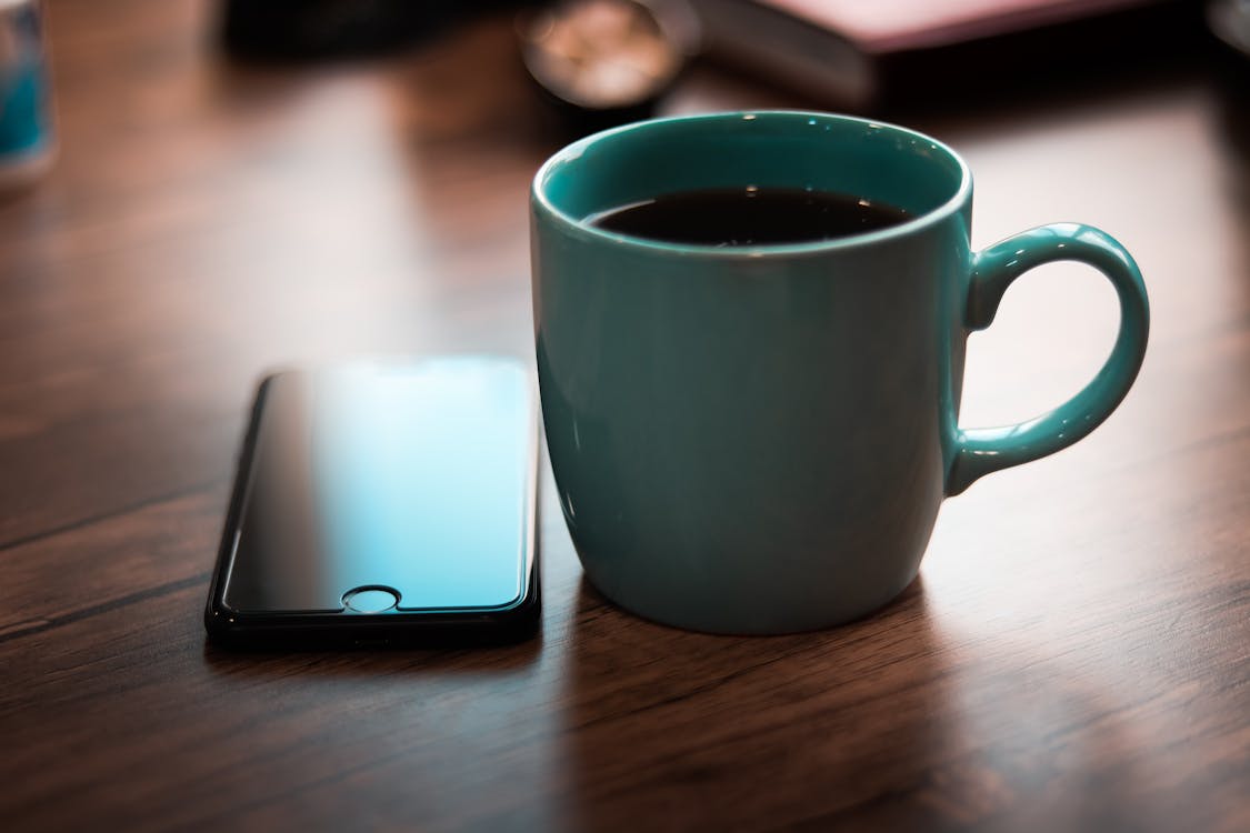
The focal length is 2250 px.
The camera is separated from the mug rim by 15.9 inches.
Between the teal ceramic mug and the smartphone near (383, 510), the one more in the foreground is the teal ceramic mug.
Depth comparison of the spot at (1052, 325) and the mug handle: the farther is the spot at (1052, 325).
